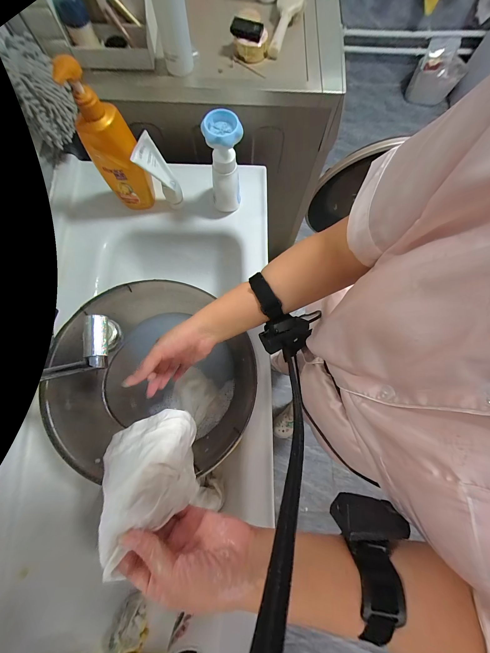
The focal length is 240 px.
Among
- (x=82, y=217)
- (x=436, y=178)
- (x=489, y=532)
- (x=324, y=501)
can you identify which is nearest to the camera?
(x=489, y=532)

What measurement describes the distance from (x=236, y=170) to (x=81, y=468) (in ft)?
1.96

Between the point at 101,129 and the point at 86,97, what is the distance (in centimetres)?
4.2

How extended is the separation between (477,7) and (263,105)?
1620 millimetres

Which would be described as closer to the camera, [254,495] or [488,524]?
[488,524]

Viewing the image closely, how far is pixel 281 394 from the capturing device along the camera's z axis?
132.8 cm

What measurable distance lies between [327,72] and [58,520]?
2055 mm

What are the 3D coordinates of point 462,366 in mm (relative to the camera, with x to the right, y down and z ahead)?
(141, 26, 158)

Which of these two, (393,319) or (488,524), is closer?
(488,524)

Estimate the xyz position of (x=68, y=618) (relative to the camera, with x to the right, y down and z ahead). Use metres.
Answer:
(-0.303, 0.502, 0.419)

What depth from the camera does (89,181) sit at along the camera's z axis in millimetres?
590

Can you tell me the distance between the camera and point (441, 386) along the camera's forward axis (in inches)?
6.82

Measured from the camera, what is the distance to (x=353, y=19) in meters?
1.11

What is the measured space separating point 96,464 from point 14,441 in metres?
0.20

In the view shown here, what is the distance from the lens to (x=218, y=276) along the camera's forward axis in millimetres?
687

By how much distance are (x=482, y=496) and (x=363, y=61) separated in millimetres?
1946

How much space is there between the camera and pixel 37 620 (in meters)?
0.41

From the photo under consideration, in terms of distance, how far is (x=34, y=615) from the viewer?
40.9 centimetres

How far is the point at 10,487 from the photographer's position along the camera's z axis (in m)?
0.44

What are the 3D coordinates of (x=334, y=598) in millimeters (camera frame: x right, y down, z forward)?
(76, 232, 208)

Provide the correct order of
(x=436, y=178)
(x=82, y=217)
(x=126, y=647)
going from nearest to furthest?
(x=436, y=178) < (x=126, y=647) < (x=82, y=217)

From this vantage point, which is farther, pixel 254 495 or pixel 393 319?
pixel 254 495

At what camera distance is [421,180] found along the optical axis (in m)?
0.20
